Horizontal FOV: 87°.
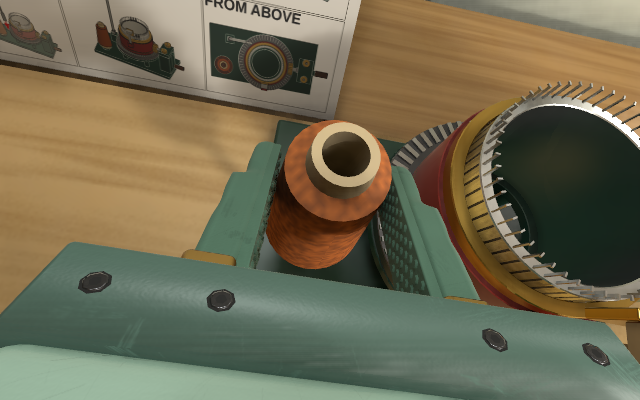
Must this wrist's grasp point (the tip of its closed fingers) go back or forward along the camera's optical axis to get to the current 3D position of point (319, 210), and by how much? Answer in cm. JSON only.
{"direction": "back", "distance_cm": 3.1}

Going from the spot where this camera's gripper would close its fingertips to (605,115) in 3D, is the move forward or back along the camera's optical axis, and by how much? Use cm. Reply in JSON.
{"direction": "forward", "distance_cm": 4.4}

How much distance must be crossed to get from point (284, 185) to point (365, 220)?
34 mm

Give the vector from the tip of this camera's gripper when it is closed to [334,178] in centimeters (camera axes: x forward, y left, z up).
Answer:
(-4.0, 0.0, -0.5)

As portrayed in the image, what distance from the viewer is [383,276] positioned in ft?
0.830

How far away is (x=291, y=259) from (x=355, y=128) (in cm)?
9.4

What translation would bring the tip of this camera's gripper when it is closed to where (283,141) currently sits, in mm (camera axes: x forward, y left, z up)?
(169, 39, 44)

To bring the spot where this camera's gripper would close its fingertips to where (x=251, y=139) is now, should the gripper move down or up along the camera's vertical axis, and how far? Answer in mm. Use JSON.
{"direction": "up", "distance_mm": 47}

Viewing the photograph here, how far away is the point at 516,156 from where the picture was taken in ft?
0.835

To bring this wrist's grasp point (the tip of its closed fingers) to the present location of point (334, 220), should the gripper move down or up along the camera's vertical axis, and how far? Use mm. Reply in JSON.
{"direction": "down", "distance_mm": 19}

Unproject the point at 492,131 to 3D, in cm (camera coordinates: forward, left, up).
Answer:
(18.0, -9.1, 3.6)

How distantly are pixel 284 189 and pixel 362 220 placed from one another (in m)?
0.032

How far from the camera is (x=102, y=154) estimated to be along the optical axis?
307 millimetres

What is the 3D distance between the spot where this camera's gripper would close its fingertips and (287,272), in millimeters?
156

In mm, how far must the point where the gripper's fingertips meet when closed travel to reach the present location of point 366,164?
33

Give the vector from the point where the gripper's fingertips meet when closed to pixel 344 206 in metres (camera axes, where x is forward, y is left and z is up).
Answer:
(-0.031, -0.004, -0.014)

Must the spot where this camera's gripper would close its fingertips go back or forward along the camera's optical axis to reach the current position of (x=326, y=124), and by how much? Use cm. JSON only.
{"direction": "back", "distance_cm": 2.1}

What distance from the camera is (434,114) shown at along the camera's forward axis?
0.378m

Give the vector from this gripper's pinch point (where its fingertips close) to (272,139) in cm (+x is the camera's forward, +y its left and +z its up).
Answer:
(18.1, 5.2, 4.8)

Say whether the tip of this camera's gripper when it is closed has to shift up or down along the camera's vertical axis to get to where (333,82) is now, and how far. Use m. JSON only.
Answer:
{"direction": "up", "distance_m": 0.101}
